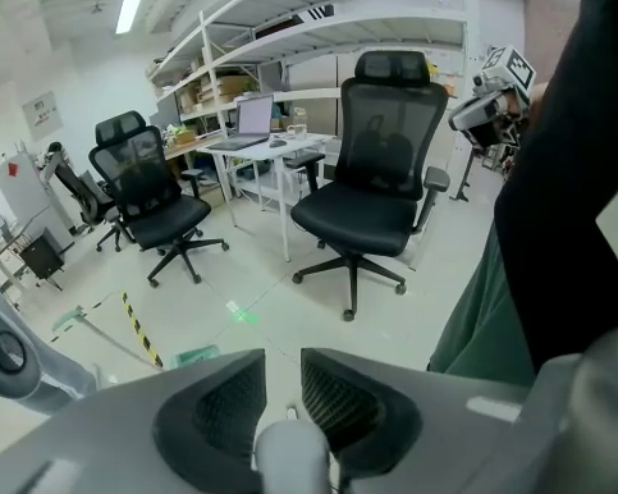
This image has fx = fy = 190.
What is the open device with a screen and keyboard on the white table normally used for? It is a laptop, normally used for computer work such as typing and browsing.
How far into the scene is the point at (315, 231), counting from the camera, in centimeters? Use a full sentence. Along the camera's viewing axis, the point at (315, 231) is 81.8 centimeters out.
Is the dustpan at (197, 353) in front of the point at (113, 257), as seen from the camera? Yep
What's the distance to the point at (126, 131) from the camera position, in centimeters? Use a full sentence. The distance between the camera and the point at (126, 131) comes out to 81.9 centimeters.
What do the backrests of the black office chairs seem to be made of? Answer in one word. Mesh
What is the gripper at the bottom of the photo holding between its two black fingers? Nothing
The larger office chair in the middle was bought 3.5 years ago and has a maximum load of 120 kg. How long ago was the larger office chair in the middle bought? It was bought 3.5 years ago.
